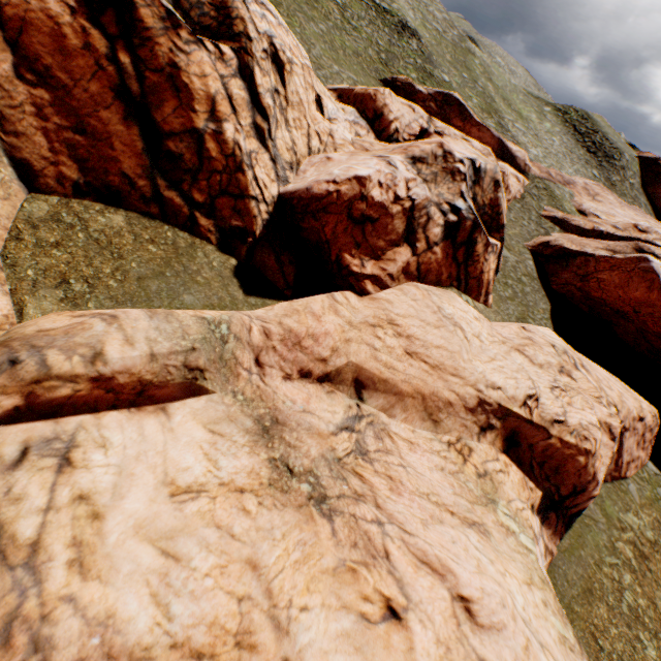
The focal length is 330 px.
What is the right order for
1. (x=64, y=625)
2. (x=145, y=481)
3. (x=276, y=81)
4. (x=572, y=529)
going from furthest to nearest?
(x=276, y=81)
(x=572, y=529)
(x=145, y=481)
(x=64, y=625)

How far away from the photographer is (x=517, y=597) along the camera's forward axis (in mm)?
7438

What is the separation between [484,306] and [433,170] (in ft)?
30.1

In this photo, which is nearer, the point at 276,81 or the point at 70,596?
the point at 70,596

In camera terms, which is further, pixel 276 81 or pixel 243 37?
pixel 276 81

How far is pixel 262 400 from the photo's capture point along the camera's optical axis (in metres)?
11.6

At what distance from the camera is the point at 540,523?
13227 millimetres

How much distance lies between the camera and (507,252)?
2708 cm

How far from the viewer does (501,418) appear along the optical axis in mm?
13625

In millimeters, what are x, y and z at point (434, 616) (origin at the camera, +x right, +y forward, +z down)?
(2055, 6543, 5654)

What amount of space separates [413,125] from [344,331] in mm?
21064

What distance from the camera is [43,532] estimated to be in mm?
6648

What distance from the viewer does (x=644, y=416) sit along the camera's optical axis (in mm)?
19203

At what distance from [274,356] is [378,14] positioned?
47.1 m

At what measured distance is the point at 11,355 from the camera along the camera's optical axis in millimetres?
7805

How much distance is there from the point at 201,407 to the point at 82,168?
10578 mm

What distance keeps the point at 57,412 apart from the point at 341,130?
2108 cm

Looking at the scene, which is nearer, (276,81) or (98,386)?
(98,386)

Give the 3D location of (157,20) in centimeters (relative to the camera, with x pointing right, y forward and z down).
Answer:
(-663, 1266, -1189)

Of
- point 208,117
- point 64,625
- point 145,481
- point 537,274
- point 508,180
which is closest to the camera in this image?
point 64,625

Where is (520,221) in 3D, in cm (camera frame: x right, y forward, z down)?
(1763, 3075, -1014)

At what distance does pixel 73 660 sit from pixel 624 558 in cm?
2150

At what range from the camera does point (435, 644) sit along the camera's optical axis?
6117mm
